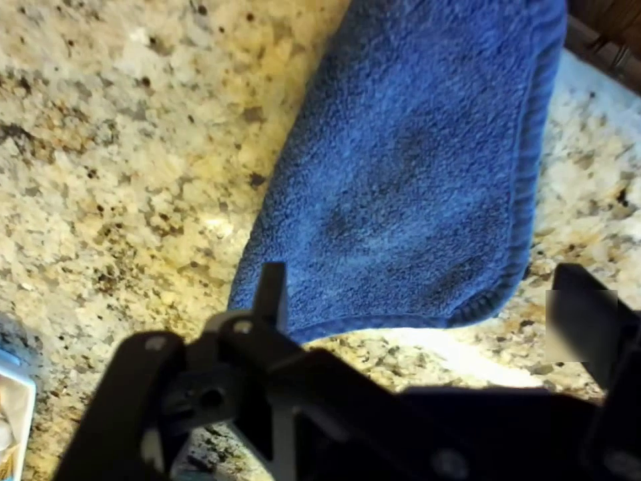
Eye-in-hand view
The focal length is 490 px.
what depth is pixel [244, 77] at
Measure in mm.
Pixel [244, 77] appears at a camera distance of 238 millimetres.
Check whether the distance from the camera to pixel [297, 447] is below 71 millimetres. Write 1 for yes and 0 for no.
0
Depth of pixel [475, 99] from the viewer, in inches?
The range from the camera to pixel [475, 99] is 8.6 inches.
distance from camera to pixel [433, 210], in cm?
Seen from the camera, pixel [433, 210] lies at a depth of 25.0 centimetres.
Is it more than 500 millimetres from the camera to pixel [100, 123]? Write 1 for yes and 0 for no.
0
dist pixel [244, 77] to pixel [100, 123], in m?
The Euclidean distance from pixel [244, 77] to pixel [100, 123] measures 0.088 metres.
